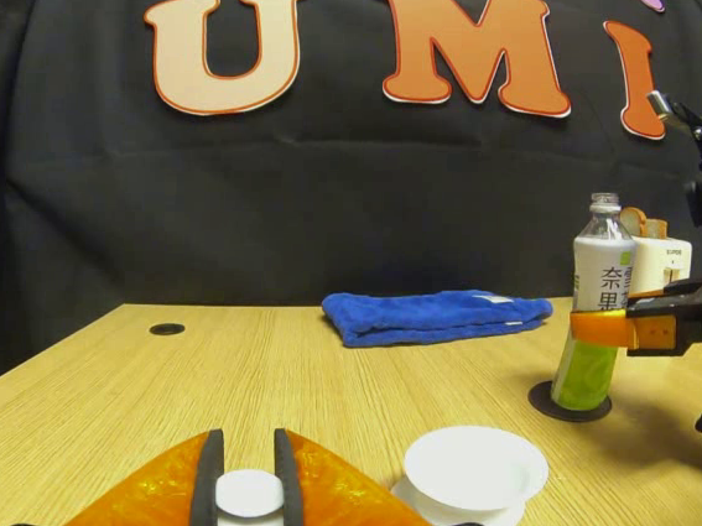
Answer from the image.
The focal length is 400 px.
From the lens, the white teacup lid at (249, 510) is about 9.4 cm away.
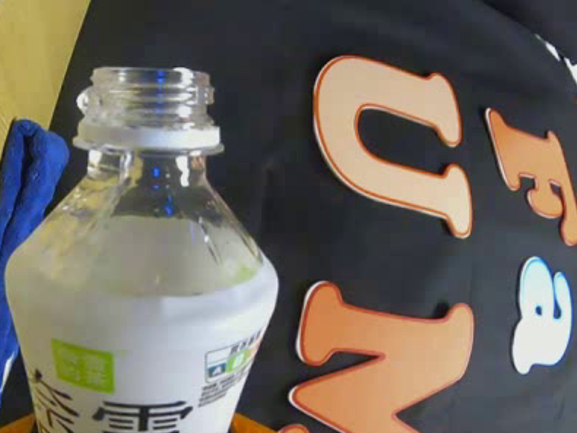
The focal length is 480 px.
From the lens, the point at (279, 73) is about 64.2 cm away.
